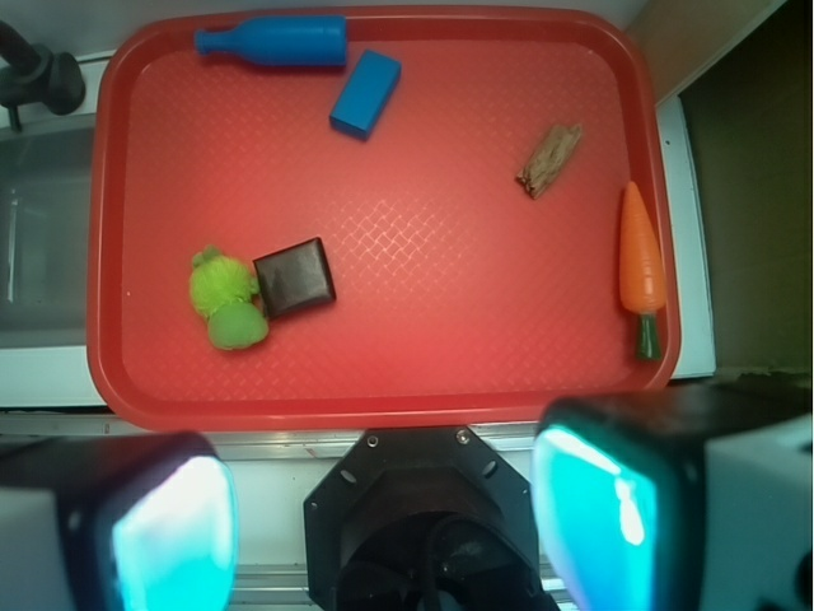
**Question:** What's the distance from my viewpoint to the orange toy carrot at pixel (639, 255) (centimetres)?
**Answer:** 29 centimetres.

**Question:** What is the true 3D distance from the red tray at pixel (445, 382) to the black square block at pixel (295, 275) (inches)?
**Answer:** 5 inches.

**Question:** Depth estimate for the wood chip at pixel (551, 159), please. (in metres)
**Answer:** 0.31 metres.

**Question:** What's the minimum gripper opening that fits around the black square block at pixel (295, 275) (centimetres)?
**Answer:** 5 centimetres.

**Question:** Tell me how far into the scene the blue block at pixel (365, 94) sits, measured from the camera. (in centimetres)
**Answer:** 31 centimetres.

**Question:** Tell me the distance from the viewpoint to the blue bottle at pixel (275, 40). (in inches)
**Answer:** 12 inches.

